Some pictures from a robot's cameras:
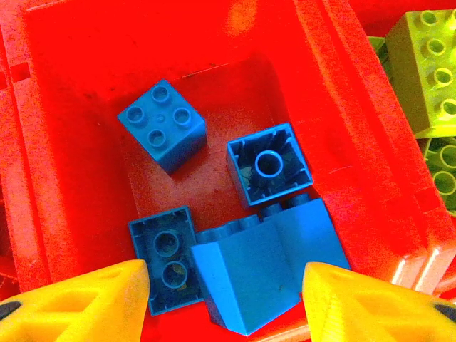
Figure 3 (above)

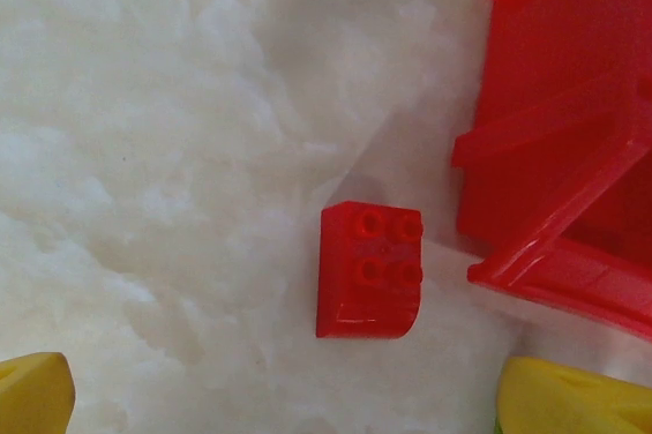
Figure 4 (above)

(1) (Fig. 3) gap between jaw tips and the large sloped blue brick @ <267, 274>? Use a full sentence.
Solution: From the end effector fingertips to the large sloped blue brick @ <267, 274> it is 33 millimeters.
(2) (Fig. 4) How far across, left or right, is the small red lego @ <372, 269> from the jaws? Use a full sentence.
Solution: The side-to-side move that centers the gripper on the small red lego @ <372, 269> is 29 millimeters right.
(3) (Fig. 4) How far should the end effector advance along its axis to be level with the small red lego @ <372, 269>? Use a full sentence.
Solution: Along the gripper's pointing direction, the small red lego @ <372, 269> lies ahead of the fingertips by 60 millimeters.
